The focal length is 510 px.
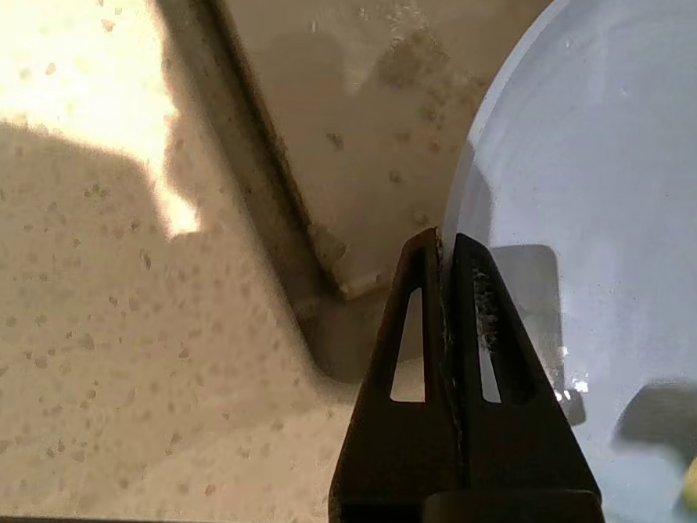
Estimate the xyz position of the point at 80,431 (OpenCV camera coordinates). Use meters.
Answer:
(-0.077, 0.049, 0.152)

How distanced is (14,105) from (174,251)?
0.200ft

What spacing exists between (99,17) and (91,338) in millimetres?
94

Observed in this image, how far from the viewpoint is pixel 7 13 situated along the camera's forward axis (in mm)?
154

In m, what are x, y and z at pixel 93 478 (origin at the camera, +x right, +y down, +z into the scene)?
(-0.074, 0.063, 0.152)

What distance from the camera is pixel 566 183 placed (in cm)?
13.8

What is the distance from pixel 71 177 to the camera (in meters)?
0.154

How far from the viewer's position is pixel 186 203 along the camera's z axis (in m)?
0.157

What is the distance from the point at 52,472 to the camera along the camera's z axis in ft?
0.497

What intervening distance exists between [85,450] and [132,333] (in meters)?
0.036

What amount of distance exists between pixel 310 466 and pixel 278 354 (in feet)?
0.118

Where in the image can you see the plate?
[631, 179]

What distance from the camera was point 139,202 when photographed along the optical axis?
15.5 centimetres

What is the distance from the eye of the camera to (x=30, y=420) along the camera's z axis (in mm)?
151

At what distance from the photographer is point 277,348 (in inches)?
6.19
